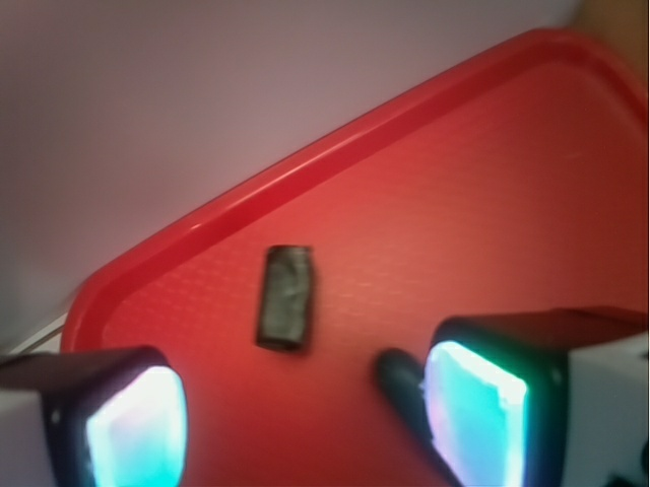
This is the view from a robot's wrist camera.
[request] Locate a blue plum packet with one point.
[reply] Not in this picture
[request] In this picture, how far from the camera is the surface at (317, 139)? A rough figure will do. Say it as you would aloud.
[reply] Twenty centimetres
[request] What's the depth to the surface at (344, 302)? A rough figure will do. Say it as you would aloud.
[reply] Nineteen centimetres
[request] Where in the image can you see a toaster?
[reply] No toaster in view
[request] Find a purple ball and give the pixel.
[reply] No purple ball in this image
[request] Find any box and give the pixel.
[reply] (285, 296)
